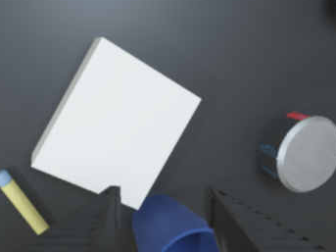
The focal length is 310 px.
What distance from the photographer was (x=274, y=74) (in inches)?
13.31

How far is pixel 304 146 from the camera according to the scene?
33.1 cm

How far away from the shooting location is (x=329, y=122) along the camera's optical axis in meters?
0.338

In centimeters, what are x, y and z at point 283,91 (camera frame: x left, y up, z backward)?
(-12.6, 3.8, -34.8)

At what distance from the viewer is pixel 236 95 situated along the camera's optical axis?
0.326 m

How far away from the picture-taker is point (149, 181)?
0.273 meters

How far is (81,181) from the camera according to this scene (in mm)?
248

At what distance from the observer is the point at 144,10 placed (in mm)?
266

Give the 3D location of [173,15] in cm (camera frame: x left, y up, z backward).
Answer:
(-0.5, 10.1, -27.8)

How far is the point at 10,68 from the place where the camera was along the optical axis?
9.23 inches

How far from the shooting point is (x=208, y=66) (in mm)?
304

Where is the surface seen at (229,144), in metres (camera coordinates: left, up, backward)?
(-0.066, -0.020, -0.337)
